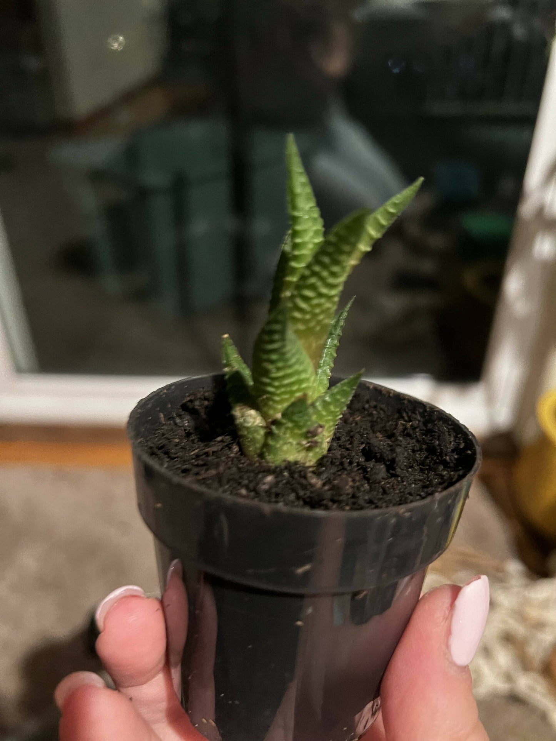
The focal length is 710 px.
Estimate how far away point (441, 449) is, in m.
0.13
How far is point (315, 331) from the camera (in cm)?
12.2
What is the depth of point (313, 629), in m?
0.12
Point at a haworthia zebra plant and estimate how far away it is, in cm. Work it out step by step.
Pixel: (303, 329)
Opposite edges: (269, 460), (291, 135)
Size in pixels = √((291 - 269)² + (460 - 135)²) = 326 px
Actual size ≈ 5.5 cm
Depth = focal length × actual size / size in pixels = 710 × 5.5 / 326 = 12.0 cm
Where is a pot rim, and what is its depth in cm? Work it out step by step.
Pixel: (289, 507)
Opposite edges: (132, 450), (473, 477)
Size in pixels = √((473 - 132)² + (477 - 450)²) = 342 px
Actual size ≈ 5.4 cm
Depth = focal length × actual size / size in pixels = 710 × 5.4 / 342 = 11.2 cm
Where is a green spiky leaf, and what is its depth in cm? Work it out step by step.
Pixel: (338, 269)
Opposite edges: (296, 334), (419, 179)
Size in pixels = √((419 - 296)² + (334 - 179)²) = 198 px
Actual size ≈ 3.2 cm
Depth = focal length × actual size / size in pixels = 710 × 3.2 / 198 = 11.5 cm
